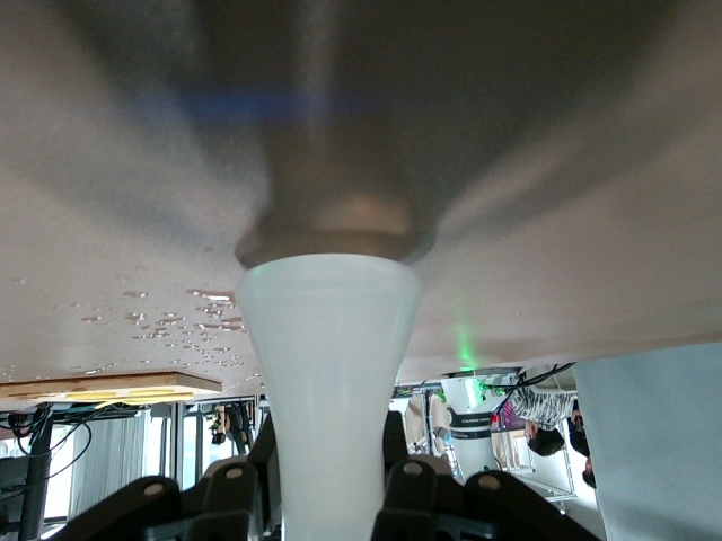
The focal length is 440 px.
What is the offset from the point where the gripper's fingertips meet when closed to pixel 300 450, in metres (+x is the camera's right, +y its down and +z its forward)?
(-0.008, -0.006, -0.033)

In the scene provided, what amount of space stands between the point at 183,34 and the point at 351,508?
0.405 feet

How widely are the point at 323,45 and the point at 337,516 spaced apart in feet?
0.396

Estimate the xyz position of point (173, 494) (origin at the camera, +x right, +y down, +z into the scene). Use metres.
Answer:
(-0.048, 0.056, 0.108)

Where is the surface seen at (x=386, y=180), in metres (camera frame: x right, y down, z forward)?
(0.006, -0.023, 0.108)

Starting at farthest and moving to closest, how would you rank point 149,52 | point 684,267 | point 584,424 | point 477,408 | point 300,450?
1. point 584,424
2. point 477,408
3. point 684,267
4. point 300,450
5. point 149,52

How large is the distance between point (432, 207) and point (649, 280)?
0.611 ft

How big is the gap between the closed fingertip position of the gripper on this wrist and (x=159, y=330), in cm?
16.3

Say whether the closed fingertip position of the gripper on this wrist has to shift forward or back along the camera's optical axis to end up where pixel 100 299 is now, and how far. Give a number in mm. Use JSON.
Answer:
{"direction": "forward", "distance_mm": 28}

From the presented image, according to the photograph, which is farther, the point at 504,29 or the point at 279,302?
the point at 279,302

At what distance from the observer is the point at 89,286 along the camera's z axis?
0.174 meters

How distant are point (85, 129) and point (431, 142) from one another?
0.067 m

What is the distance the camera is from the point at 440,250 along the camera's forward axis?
16.3 cm

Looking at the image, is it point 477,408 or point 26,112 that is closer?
point 26,112

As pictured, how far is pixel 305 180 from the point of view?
0.105 m

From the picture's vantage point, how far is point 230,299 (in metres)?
0.211

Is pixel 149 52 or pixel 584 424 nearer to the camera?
pixel 149 52

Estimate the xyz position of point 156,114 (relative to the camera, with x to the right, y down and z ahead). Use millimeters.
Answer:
(-37, -28, 77)

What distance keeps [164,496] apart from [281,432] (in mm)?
39

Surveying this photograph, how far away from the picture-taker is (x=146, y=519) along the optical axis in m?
0.099

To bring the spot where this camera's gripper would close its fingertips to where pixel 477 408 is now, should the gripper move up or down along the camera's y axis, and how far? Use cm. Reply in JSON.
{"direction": "down", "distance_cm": 32.8}

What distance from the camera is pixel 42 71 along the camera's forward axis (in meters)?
0.066

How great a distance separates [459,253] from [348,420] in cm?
7.7

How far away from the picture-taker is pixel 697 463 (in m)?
1.447

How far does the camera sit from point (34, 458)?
3.614 feet

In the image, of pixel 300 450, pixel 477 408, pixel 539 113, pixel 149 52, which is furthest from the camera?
pixel 477 408

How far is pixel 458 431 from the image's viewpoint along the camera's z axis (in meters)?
1.251
